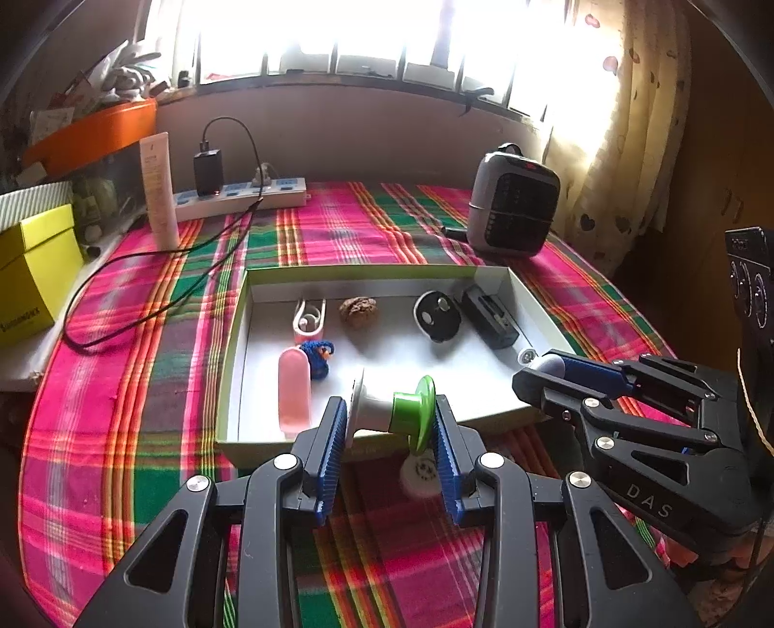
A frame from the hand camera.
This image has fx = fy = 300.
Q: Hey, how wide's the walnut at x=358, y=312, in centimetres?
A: around 2.8 cm
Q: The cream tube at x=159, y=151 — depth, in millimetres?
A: around 206 mm
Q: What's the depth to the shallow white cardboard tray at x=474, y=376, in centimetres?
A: around 21.3 cm
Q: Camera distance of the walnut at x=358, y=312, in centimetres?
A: around 21.3 cm
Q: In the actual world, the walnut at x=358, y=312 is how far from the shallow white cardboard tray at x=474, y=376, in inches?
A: around 3.8 in
